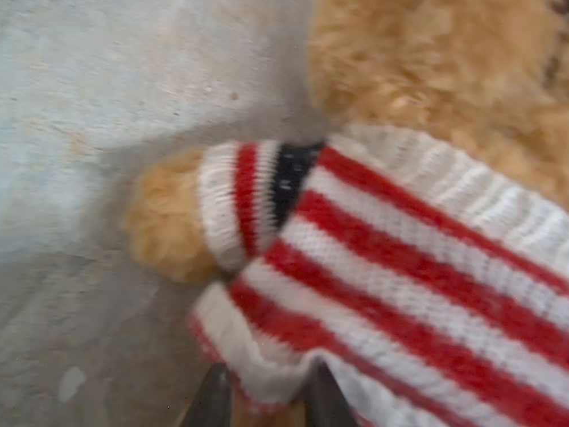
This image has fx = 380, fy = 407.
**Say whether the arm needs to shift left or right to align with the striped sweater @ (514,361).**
right

